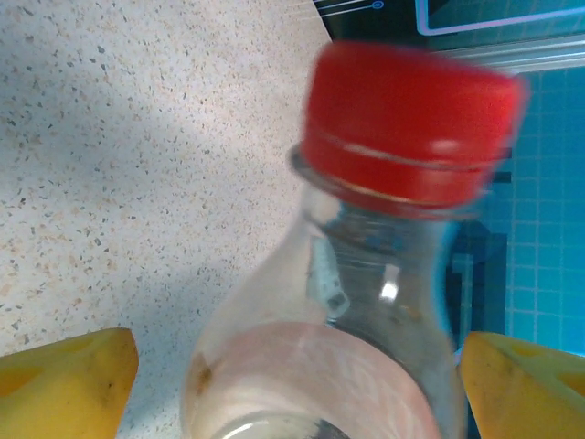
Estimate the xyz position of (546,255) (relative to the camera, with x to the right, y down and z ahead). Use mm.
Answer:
(421, 61, 584)

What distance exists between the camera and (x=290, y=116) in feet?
1.472

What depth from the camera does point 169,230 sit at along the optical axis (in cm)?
25.1

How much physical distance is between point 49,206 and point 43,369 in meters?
0.127

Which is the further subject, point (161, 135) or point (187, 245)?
point (187, 245)

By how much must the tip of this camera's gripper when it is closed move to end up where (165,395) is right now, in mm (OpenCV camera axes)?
(-92, 92, 159)

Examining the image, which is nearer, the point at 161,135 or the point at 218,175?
the point at 161,135

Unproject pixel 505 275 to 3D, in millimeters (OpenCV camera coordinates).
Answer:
(364, 97, 605)

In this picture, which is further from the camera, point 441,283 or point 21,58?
point 441,283

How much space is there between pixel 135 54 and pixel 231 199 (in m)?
0.144

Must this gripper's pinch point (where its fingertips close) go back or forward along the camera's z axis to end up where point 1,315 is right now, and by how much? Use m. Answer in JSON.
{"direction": "forward", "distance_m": 0.060}

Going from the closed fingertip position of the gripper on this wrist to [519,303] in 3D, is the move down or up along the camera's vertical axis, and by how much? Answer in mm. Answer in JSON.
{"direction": "down", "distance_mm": 107}

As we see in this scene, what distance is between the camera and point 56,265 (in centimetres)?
17.4

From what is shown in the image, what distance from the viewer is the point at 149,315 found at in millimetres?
234

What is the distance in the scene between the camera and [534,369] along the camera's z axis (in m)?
0.069

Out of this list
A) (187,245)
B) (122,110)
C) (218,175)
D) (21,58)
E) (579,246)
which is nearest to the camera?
(21,58)

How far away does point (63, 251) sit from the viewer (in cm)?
17.8

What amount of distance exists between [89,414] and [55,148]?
14.4 cm

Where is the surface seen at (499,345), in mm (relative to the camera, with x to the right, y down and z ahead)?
(47, 28, 79)

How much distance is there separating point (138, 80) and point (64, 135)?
6.4 cm

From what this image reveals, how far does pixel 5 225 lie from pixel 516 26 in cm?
70.1

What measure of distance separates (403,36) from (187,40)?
0.471m

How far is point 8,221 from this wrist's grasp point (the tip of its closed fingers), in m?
0.143

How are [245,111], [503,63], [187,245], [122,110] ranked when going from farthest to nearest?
[503,63] > [245,111] > [187,245] > [122,110]

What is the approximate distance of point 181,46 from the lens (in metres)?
0.254

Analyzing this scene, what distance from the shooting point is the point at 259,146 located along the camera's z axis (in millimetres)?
374

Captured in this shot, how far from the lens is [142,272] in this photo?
0.227 m
